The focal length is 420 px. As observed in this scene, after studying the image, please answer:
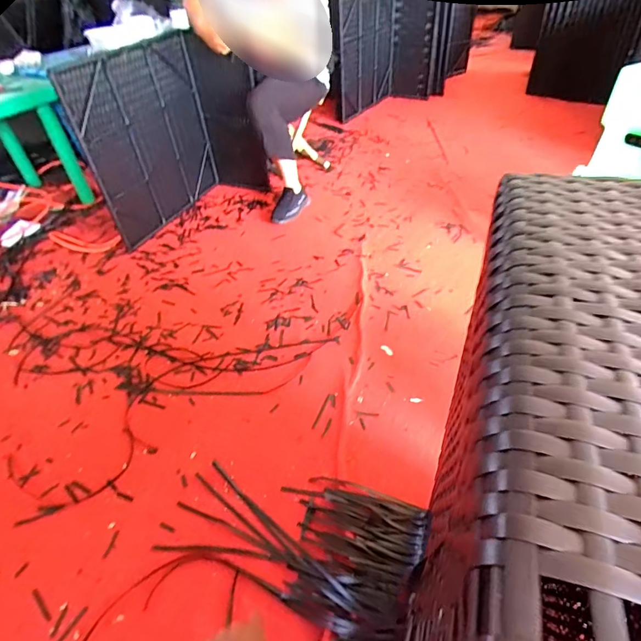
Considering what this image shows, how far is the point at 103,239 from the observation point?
182.2cm

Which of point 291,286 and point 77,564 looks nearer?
point 77,564

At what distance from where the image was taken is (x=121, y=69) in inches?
53.72

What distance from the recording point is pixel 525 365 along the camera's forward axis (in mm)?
198

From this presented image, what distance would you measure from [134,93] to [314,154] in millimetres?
874

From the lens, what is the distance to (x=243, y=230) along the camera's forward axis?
1.637 m

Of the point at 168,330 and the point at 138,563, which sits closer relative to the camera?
the point at 138,563

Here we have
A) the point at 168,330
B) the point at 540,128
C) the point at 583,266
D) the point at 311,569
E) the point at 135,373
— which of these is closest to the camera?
the point at 583,266

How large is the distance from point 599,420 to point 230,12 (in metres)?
1.794

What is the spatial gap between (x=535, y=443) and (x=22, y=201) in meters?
2.335

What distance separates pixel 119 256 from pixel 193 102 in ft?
2.314

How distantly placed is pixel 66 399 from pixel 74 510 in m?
0.304

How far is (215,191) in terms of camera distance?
1.910 m

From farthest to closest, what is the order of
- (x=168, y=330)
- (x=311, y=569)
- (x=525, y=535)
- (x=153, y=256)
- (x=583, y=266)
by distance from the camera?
(x=153, y=256) → (x=168, y=330) → (x=311, y=569) → (x=583, y=266) → (x=525, y=535)

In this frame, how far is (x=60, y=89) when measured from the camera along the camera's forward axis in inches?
46.52

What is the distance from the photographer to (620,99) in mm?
1190

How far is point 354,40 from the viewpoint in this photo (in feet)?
7.431

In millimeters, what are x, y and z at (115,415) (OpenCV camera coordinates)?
(-511, 236, 1042)

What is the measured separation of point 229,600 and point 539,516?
0.754 metres

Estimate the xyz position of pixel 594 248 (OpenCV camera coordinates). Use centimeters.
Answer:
(17.0, -4.5, 26.0)

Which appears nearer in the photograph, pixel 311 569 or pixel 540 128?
pixel 311 569

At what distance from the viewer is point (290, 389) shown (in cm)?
106.4

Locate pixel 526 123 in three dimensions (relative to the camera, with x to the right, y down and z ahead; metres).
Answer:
(1.083, -1.037, 2.205)
